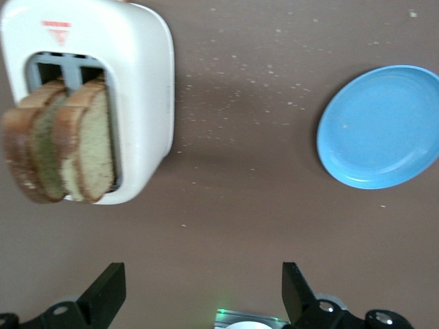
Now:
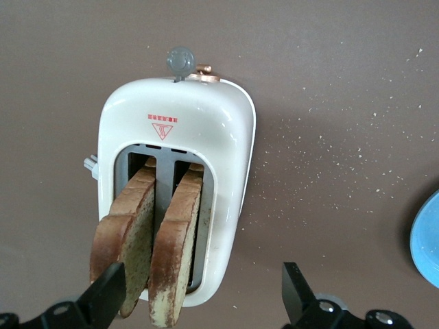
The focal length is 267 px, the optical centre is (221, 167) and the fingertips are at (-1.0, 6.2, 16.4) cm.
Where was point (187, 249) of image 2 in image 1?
[94, 137]
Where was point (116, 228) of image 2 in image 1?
[22, 115]
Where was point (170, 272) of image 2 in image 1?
[68, 142]
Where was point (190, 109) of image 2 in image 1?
[78, 12]
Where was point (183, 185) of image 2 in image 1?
[86, 86]
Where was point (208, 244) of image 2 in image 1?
[121, 141]
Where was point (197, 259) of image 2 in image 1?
[117, 158]
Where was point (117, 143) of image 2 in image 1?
[22, 53]
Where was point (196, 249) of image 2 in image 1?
[115, 149]
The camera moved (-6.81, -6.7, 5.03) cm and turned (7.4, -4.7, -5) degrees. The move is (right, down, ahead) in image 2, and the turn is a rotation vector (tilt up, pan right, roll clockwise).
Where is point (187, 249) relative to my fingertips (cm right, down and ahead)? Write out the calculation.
In image 1: (94, 137)
Lens distortion: small
Corrected for the turn = (94, 137) rotated by (-7.4, 4.7, 5) degrees = (122, 162)
Disparity in y = 162 - 249 = -87 px
Pixels from centre = 162 - 167 = -5 px
Depth = (focal length · move down - pixels from centre · move ahead) / disparity = (267 · (-6.7) - (-5) · 5.03) / (-87) = (-1788.9 - (-25.15)) / (-87) = -1763.75 / (-87) = 20.3 cm
Right of the camera = (x - centre x) · depth / focal length = (187 - 221) · 20.3 / 267 = -2.6 cm
Down from the camera = (y - centre y) · depth / focal length = (249 - 167) · 20.3 / 267 = 6.2 cm
From the fingertips = (right, down, depth) - fingertips = (-2.6, 6.2, 20.3) - (-1.0, 6.2, 16.4) = (-1.6, 0.0, 3.9) cm
Between the fingers? no
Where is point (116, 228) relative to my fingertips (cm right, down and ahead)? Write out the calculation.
In image 1: (22, 115)
Lens distortion: small
Corrected for the turn = (22, 115) rotated by (-7.4, 4.7, 5) degrees = (61, 137)
Disparity in y = 137 - 228 = -91 px
Pixels from centre = 137 - 167 = -30 px
Depth = (focal length · move down - pixels from centre · move ahead) / disparity = (267 · (-6.7) - (-30) · 5.03) / (-91) = (-1788.9 - (-150.9)) / (-91) = -1638 / (-91) = 18.0 cm
Right of the camera = (x - centre x) · depth / focal length = (116 - 221) · 18.0 / 267 = -7.1 cm
Down from the camera = (y - centre y) · depth / focal length = (228 - 167) · 18.0 / 267 = 4.1 cm
From the fingertips = (right, down, depth) - fingertips = (-7.1, 4.1, 18.0) - (-1.0, 6.2, 16.4) = (-6.1, -2.1, 1.6) cm
Between the fingers? no
